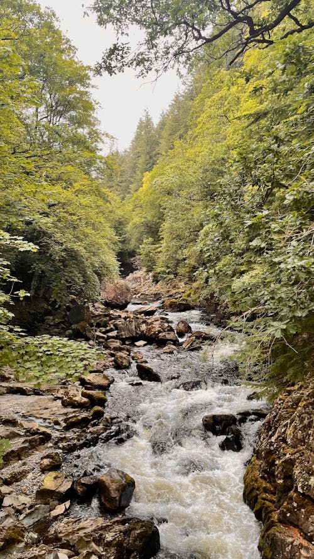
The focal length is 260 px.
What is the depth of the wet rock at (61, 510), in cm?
379.0
